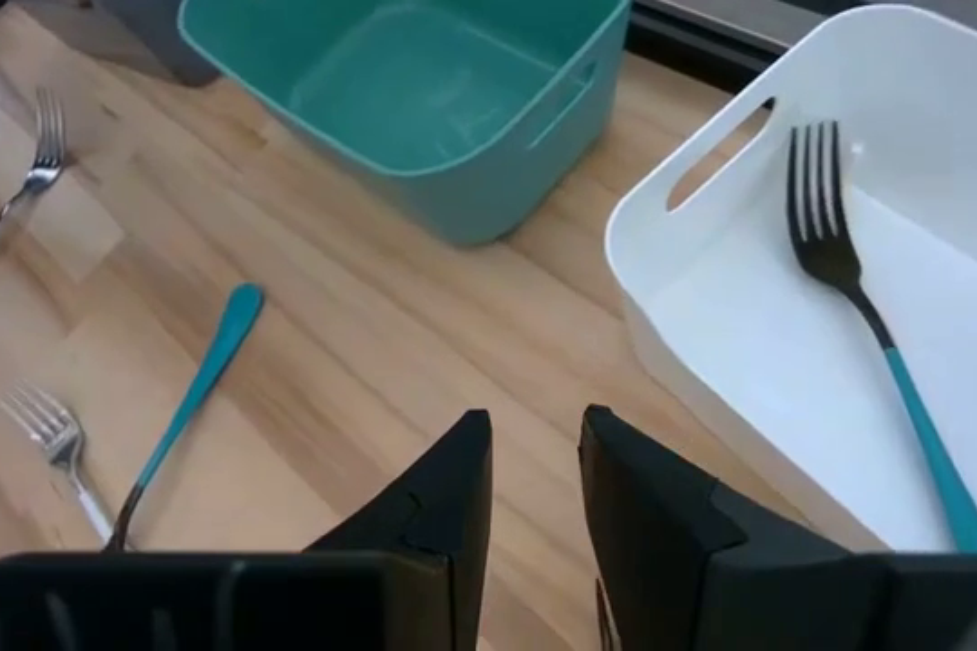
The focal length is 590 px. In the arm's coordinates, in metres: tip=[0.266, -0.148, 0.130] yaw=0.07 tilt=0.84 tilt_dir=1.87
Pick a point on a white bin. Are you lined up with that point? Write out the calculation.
White bin: at (947, 102)
Going straight down, the gripper lands at: (599, 522)
Gap right in the picture ~ 0.134 m
Gap up in the picture ~ 0.127 m
Picture right, in the arm's axes = (cos(yaw), sin(yaw)) = (cos(0.07), sin(0.07)) = (0.998, 0.070)
Picture up, in the arm's axes = (-sin(yaw), cos(yaw)) = (-0.070, 0.998)
Move = gap right * picture right + gap up * picture up = 0.134 * (0.998, 0.070) + 0.127 * (-0.070, 0.998) = (0.125, 0.136) m
Goal = tip + move = (0.266, -0.148) + (0.125, 0.136) = (0.391, -0.012) m
Length of the move = sqrt(0.125**2 + 0.136**2) = 0.185 m
Lined up (within 0.02 m)? 0.185 >= 0.02, so no
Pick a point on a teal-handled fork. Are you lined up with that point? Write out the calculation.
Teal-handled fork: at (818, 225)
Going straight down, the gripper lands at: (599, 522)
Gap right in the picture ~ 0.101 m
Gap up in the picture ~ 0.112 m
Picture right, in the arm's axes = (cos(yaw), sin(yaw)) = (cos(0.07), sin(0.07)) = (0.998, 0.070)
Picture up, in the arm's axes = (-sin(yaw), cos(yaw)) = (-0.070, 0.998)
Move = gap right * picture right + gap up * picture up = 0.101 * (0.998, 0.070) + 0.112 * (-0.070, 0.998) = (0.093, 0.119) m
Goal = tip + move = (0.266, -0.148) + (0.093, 0.119) = (0.359, -0.029) m
Length of the move = sqrt(0.093**2 + 0.119**2) = 0.151 m
Lined up (within 0.02 m)? 0.151 >= 0.02, so no
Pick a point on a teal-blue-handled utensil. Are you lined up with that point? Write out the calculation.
Teal-blue-handled utensil: at (246, 299)
Going straight down, the gripper lands at: (599, 522)
Gap right in the picture ~ -0.172 m
Gap up in the picture ~ 0.116 m
Picture right, in the arm's axes = (cos(yaw), sin(yaw)) = (cos(0.07), sin(0.07)) = (0.998, 0.070)
Picture up, in the arm's axes = (-sin(yaw), cos(yaw)) = (-0.070, 0.998)
Move = gap right * picture right + gap up * picture up = -0.172 * (0.998, 0.070) + 0.116 * (-0.070, 0.998) = (-0.180, 0.104) m
Goal = tip + move = (0.266, -0.148) + (-0.180, 0.104) = (0.086, -0.044) m
Length of the move = sqrt((-0.180)**2 + 0.104**2) = 0.208 m
Lined up (within 0.02 m)? 0.208 >= 0.02, so no
